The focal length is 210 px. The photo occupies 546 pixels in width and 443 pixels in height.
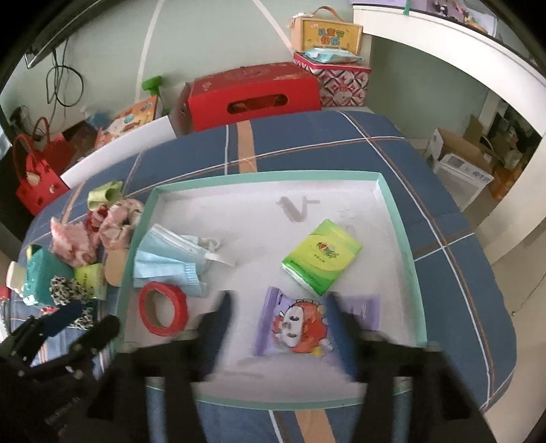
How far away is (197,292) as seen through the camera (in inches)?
7.46

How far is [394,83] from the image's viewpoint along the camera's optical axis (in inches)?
24.67

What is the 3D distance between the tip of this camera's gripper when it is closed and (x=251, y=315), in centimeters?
6.8

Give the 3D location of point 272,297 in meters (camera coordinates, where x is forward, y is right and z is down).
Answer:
(0.176, -0.003, 0.049)

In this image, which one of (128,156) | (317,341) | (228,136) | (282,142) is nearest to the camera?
(317,341)

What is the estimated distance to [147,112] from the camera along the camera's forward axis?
41.1 cm

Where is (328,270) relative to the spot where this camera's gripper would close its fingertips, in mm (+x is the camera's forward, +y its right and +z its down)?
(45, 43, -11)

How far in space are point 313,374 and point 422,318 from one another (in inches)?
4.22

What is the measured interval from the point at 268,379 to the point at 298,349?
4.7 cm

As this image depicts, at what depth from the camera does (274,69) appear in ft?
1.533

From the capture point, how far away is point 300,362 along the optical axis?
0.524 ft

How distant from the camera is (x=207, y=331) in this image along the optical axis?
0.250 ft

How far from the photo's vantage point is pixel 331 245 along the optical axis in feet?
0.606

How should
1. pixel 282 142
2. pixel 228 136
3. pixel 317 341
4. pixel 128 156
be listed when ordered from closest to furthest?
pixel 317 341, pixel 282 142, pixel 228 136, pixel 128 156

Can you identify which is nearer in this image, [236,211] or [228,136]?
[236,211]

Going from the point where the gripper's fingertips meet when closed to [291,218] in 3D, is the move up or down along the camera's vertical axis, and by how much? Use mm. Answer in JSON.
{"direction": "up", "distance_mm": 61}

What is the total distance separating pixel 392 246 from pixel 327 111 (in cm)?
32.3

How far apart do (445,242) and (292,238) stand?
193mm

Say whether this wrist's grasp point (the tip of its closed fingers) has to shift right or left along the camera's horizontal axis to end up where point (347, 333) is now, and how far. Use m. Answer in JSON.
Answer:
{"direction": "right", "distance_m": 0.027}

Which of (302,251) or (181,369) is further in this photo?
(302,251)

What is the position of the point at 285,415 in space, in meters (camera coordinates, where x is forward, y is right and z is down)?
(0.136, 0.008, 0.153)

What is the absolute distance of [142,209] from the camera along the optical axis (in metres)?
0.244

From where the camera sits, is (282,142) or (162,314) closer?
(162,314)

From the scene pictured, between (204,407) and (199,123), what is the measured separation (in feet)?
1.773

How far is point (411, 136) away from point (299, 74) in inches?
33.60

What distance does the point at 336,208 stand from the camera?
9.18 inches

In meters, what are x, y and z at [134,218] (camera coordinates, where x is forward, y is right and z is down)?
(0.234, -0.189, -0.029)
